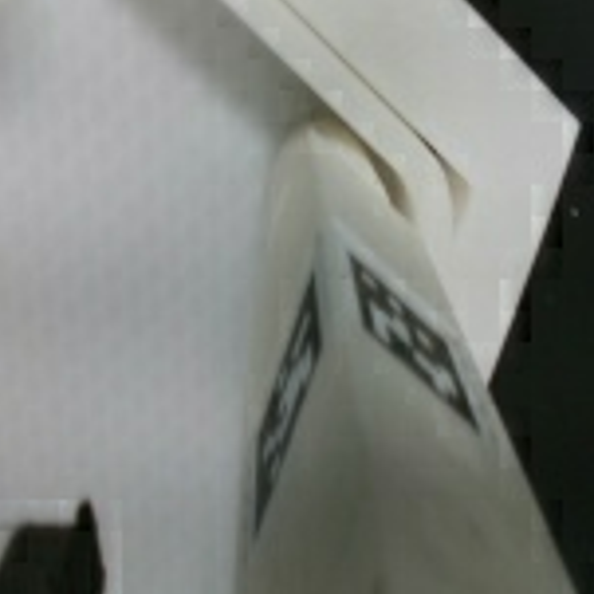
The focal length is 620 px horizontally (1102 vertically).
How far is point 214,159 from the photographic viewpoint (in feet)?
0.570

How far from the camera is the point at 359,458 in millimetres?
67

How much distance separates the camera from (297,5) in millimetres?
143

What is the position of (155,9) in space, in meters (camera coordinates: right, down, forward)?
(-0.038, -0.043, 0.165)

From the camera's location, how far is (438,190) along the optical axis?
15.3 cm

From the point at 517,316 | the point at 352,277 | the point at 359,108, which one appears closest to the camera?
the point at 352,277

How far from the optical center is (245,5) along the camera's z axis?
0.465 ft

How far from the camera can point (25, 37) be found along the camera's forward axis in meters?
0.164

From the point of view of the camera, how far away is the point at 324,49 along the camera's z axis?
5.70 inches

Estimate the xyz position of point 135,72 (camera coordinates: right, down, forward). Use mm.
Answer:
(-44, -34, 168)

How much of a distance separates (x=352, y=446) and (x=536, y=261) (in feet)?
0.448

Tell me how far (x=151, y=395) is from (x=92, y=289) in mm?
24

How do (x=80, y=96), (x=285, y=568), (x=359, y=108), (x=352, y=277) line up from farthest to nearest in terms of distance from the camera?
(x=80, y=96) → (x=359, y=108) → (x=352, y=277) → (x=285, y=568)

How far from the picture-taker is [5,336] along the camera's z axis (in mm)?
179

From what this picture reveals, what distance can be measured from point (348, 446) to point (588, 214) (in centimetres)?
14.4

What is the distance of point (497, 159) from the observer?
153mm

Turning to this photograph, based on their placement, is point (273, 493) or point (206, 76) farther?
point (206, 76)

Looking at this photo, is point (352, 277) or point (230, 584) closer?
point (352, 277)

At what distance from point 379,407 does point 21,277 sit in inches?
5.26

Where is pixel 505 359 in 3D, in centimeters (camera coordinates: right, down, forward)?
(6.5, 1.1, 19.2)

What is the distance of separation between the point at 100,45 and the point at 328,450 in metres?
0.117

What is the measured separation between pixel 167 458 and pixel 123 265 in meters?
0.036

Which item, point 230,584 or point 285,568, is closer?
point 285,568
